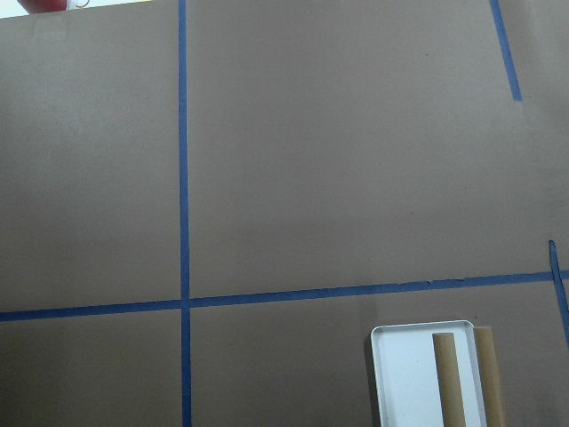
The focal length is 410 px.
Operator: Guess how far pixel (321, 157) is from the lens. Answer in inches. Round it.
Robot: 19 in
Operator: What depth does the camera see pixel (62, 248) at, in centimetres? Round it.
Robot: 48 cm
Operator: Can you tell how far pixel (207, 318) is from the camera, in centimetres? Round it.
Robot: 45 cm
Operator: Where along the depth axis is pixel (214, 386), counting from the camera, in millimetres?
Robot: 433 mm
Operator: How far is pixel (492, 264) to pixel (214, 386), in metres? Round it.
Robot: 0.32 m
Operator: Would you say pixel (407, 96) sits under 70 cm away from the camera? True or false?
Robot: True
